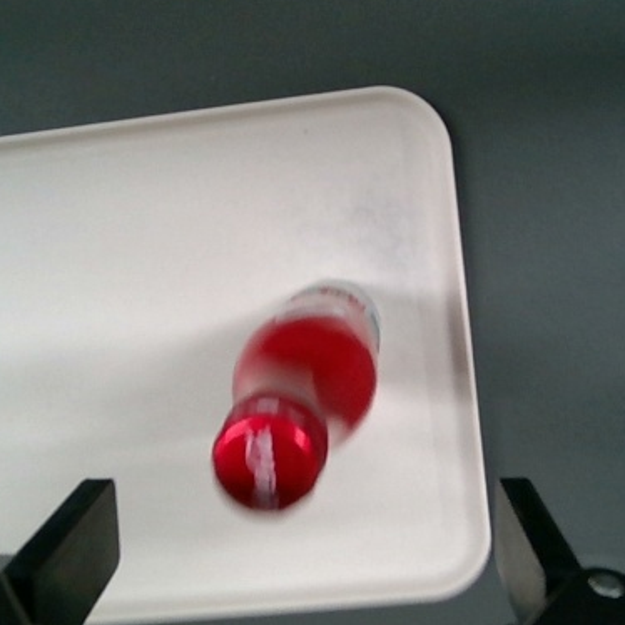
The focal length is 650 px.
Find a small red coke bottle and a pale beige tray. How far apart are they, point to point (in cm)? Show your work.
Small red coke bottle: at (304, 393), depth ~ 17.4 cm
Pale beige tray: at (49, 304), depth ~ 34.5 cm
Gap across the image ~ 14.8 cm
Depth gap = 34.5 - 17.4 = 17.1 cm
Distance = sqrt(gap across the image**2 + depth gap**2) = sqrt(14.8**2 + 17.1**2) = 22.6 cm
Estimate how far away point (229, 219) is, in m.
0.336
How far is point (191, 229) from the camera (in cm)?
33.7
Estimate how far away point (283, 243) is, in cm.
33.5
